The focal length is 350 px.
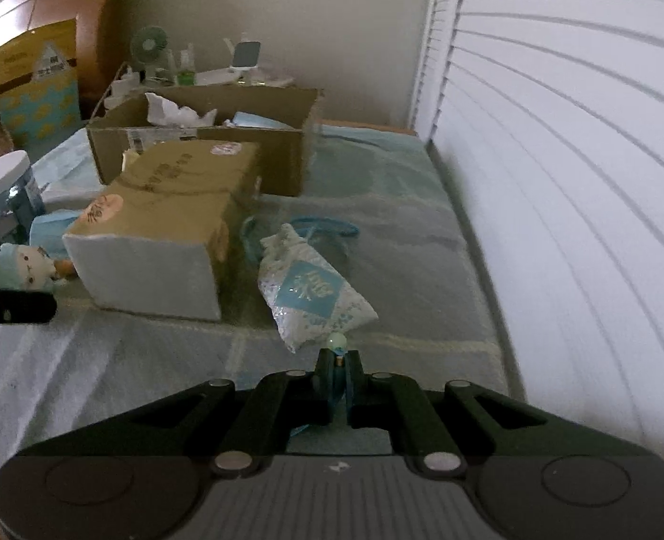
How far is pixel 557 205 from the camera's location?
0.557 ft

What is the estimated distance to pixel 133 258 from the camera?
165 millimetres

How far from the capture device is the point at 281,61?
0.86 metres

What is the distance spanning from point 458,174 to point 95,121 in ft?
1.28

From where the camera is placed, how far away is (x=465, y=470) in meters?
0.05

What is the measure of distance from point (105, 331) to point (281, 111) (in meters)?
0.30

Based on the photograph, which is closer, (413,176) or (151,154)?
(151,154)

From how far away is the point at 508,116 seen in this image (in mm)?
238

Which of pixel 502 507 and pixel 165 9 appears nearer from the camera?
pixel 502 507

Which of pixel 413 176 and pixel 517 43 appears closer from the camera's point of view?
pixel 517 43

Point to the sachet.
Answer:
(313, 293)

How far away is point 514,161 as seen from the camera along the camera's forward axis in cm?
22.8

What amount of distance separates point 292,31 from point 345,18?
14.7 centimetres

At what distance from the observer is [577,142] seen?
0.486 feet

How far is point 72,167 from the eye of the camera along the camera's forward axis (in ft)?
1.15

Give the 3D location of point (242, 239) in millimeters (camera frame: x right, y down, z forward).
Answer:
(-59, -20, 227)

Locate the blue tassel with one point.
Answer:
(333, 389)

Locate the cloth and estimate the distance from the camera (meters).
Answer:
(398, 246), 0.253 meters

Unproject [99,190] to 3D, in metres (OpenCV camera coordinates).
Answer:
(-0.244, -0.084, 0.307)

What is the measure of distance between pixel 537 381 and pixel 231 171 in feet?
0.73
